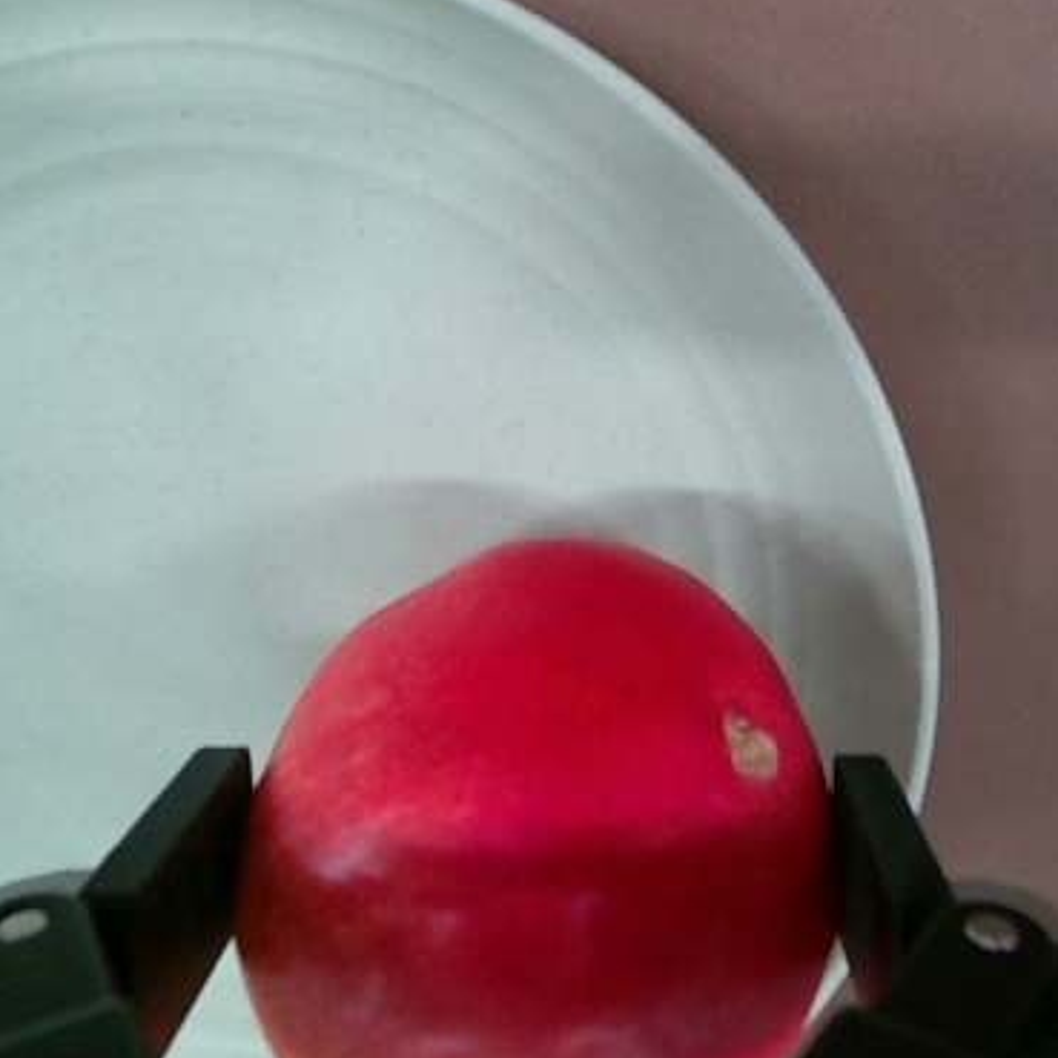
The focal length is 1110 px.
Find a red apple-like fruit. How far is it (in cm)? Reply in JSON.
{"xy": [543, 841], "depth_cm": 11.5}
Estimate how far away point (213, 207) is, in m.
0.169
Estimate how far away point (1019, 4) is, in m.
0.162
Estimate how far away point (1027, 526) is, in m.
0.182
